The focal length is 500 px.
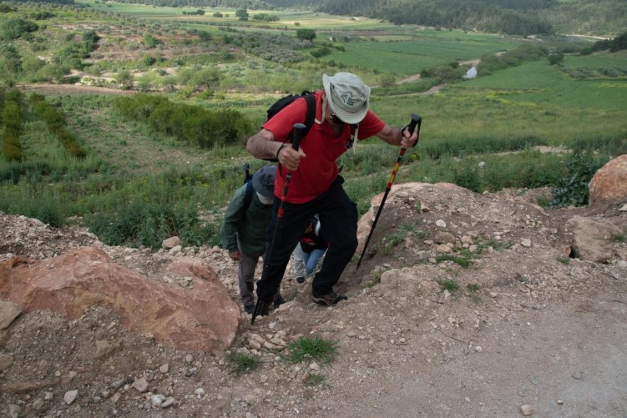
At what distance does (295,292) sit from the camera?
5902 millimetres

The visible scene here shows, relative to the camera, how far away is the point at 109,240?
28.3 feet

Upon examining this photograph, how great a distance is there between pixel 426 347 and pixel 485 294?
1.05m

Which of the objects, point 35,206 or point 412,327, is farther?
point 35,206

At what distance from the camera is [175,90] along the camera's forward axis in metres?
52.9

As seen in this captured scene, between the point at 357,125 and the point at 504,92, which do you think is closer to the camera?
the point at 357,125

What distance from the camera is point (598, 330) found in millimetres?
4219

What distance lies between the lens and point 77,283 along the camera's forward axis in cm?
360

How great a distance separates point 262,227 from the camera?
5.05 meters

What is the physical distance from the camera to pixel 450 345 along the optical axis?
3971 millimetres

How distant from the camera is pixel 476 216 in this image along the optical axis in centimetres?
617

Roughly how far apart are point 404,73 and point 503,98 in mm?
23953

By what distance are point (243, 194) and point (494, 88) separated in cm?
5811

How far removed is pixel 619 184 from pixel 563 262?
2.45 m

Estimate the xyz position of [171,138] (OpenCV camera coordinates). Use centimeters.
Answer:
(-770, -384, 2708)

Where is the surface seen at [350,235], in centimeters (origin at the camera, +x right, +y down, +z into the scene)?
(33, 24, 450)

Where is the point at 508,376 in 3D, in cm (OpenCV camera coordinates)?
(143, 123, 366)

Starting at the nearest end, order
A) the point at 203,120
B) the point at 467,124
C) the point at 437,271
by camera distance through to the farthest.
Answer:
the point at 437,271
the point at 203,120
the point at 467,124

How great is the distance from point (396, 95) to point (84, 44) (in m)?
42.0

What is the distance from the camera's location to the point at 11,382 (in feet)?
10.3

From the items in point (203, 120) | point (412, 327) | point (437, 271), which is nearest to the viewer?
point (412, 327)

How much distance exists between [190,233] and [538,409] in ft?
21.0

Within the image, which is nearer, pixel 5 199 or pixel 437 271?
pixel 437 271
